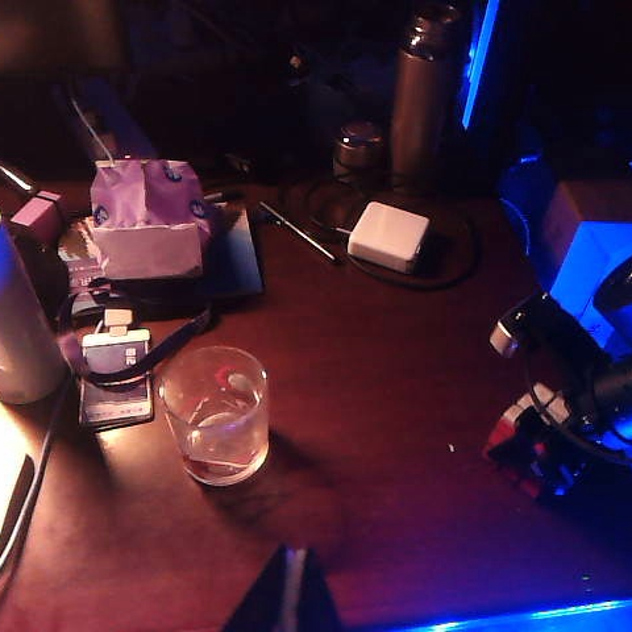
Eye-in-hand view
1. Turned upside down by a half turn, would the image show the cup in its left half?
No.
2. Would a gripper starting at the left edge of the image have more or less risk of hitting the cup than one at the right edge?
More.
